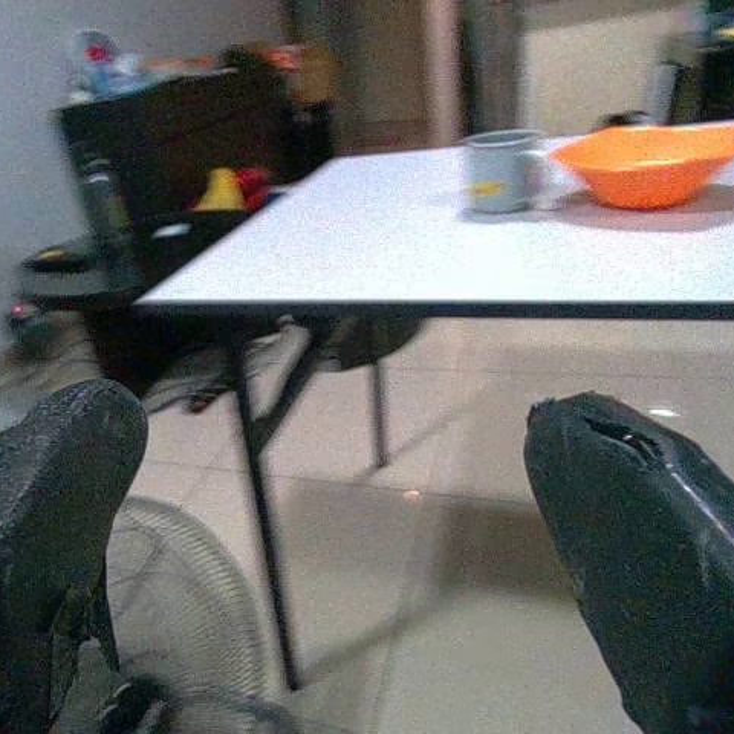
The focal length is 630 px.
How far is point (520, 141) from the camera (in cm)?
64.0
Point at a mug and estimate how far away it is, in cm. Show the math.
Location: (505, 159)
Endpoints: (466, 174), (542, 168)
Size in pixels = sqrt((542 - 466)^2 + (174 - 168)^2) = 76 px
True size: about 7.7 cm
Distance from the camera = focal length * true size / size in pixels = 630 * 7.7 / 76 = 63.8 cm
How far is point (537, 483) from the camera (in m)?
0.098
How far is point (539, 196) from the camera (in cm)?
69.9
